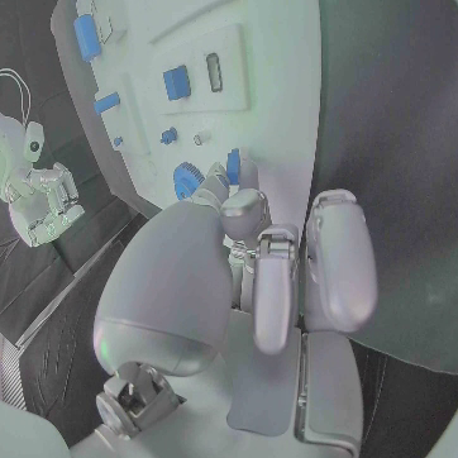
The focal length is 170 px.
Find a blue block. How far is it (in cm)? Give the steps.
Position in the image: (176, 80)
Edges: (174, 70), (180, 96)
Apparent span = √((180 - 174)² + (96 - 70)²) = 27 px
Real span ≈ 1.9 cm
Distance from the camera = focal length · real span / apparent span = 170 · 1.9 / 27 = 12.0 cm
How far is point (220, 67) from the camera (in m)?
0.112
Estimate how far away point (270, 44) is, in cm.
8.9
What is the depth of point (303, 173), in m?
0.121
